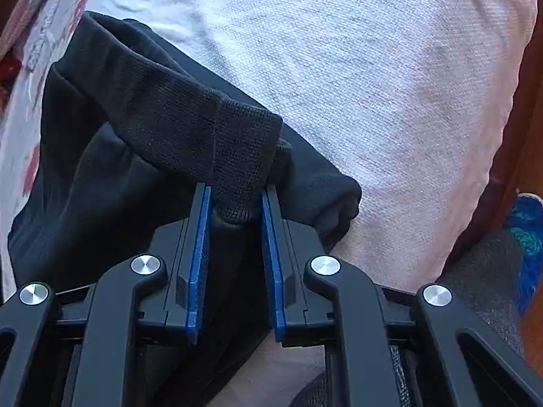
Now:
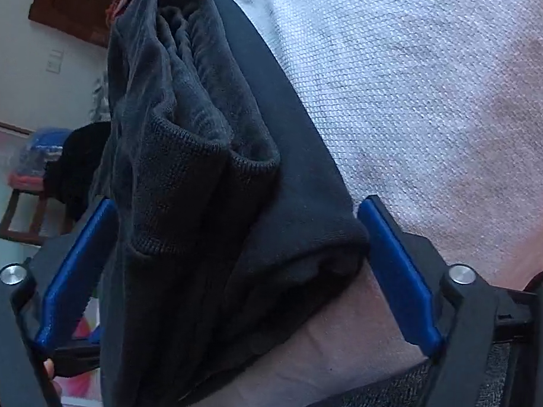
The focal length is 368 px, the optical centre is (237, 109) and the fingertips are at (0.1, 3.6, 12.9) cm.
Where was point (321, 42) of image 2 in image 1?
[271, 64]
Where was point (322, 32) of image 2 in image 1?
[271, 57]
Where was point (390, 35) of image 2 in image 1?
[334, 53]
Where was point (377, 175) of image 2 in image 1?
[337, 155]
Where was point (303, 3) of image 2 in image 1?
[247, 36]
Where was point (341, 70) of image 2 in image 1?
[295, 83]
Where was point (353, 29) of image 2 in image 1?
[301, 51]
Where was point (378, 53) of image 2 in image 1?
[326, 67]
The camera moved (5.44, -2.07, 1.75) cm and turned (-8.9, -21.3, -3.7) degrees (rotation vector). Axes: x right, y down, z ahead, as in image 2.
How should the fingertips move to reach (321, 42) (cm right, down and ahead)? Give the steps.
Same point in image 1: (271, 64)
Lens distortion: small
With the camera's turn undone = (271, 64) rotated by (8.9, 21.3, 3.7) degrees = (431, 2)
Disparity in x = 431 - 321 = 110 px
Pixels from centre = 431 - 237 = 194 px
Depth = (focal length * move right - pixels from centre * move ahead) / disparity = (368 * 5.44 - 194 * 1.75) / 110 = (2001.92 - 339.5) / 110 = 1662.42 / 110 = 15.1 cm
Right of the camera ≈ 3.6 cm
Down from the camera ≈ -2.9 cm
From the fingertips = (right, down, depth) - fingertips = (3.6, -2.9, 15.1) - (0.1, 3.6, 12.9) = (3.5, -6.5, 2.2) cm
Between the fingers? no
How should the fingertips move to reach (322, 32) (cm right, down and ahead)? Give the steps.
Same point in image 1: (271, 57)
Lens distortion: small
With the camera's turn undone = (271, 57) rotated by (8.9, 21.3, 3.7) degrees = (432, -6)
Disparity in x = 432 - 322 = 110 px
Pixels from centre = 432 - 237 = 195 px
Depth = (focal length * move right - pixels from centre * move ahead) / disparity = (368 * 5.44 - 195 * 1.75) / 110 = (2001.92 - 341.25) / 110 = 1660.67 / 110 = 15.1 cm
Right of the camera ≈ 3.6 cm
Down from the camera ≈ -3.3 cm
From the fingertips = (right, down, depth) - fingertips = (3.6, -3.3, 15.1) - (0.1, 3.6, 12.9) = (3.5, -6.9, 2.2) cm
Between the fingers? no
